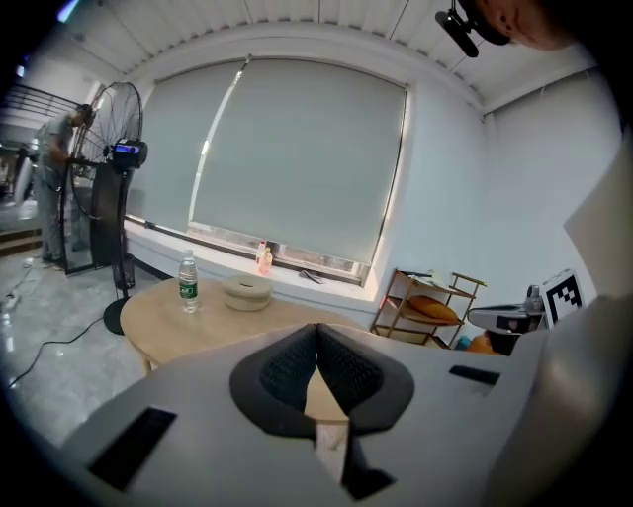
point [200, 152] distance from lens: 116 cm.
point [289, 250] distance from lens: 147 cm.
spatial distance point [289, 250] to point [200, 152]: 142 cm.
